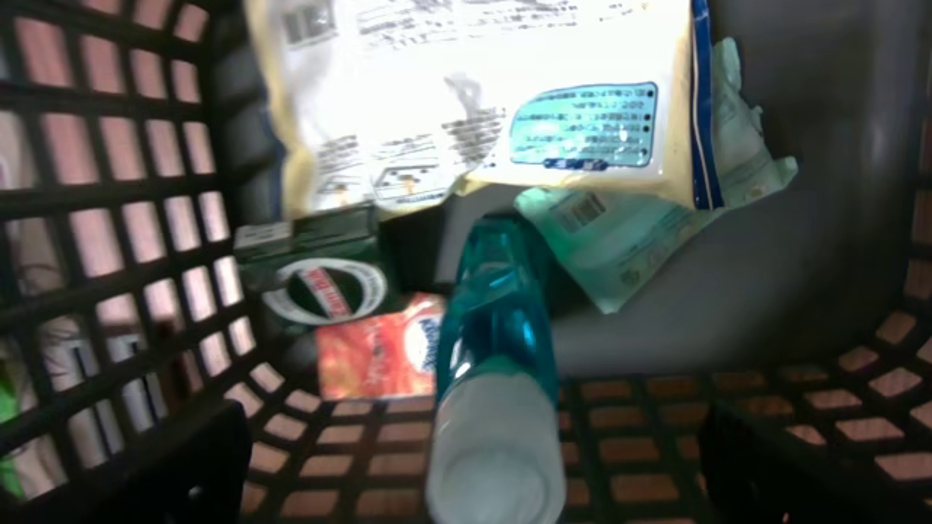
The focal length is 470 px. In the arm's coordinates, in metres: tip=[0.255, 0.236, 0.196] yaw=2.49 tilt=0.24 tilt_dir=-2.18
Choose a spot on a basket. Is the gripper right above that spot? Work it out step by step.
Basket: at (143, 350)
Spot straight below the gripper: (467, 365)
Error right in the image ~ -0.136 m
Error up in the image ~ -0.026 m (as if seen from straight overhead; perspective puts the point's pixel above the landing spot)
Image right, in the arm's axes = (cos(yaw), sin(yaw)) = (cos(2.49), sin(2.49)) = (-0.795, 0.606)
Image up, in the arm's axes = (-sin(yaw), cos(yaw)) = (-0.606, -0.795)
Move = error right * image right + error up * image up = -0.136 * (-0.795, 0.606) + (-0.026) * (-0.606, -0.795) = (0.124, -0.062) m
Goal = tip + move = (0.255, 0.236) + (0.124, -0.062) = (0.379, 0.174) m
Length of the move = sqrt(0.124**2 + (-0.062)**2) = 0.139 m
Lined up (within 0.02 m)? 0.139 >= 0.02, so no
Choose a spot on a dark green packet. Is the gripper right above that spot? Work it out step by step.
Dark green packet: at (312, 261)
Spot straight below the gripper: (467, 365)
Error right in the image ~ -0.069 m
Error up in the image ~ 0.010 m
Image right, in the arm's axes = (cos(yaw), sin(yaw)) = (cos(2.49), sin(2.49)) = (-0.795, 0.606)
Image up, in the arm's axes = (-sin(yaw), cos(yaw)) = (-0.606, -0.795)
Move = error right * image right + error up * image up = -0.069 * (-0.795, 0.606) + 0.010 * (-0.606, -0.795) = (0.049, -0.050) m
Goal = tip + move = (0.255, 0.236) + (0.049, -0.050) = (0.304, 0.186) m
Length of the move = sqrt(0.049**2 + (-0.050)**2) = 0.070 m
Lined up (within 0.02 m)? 0.070 >= 0.02, so no
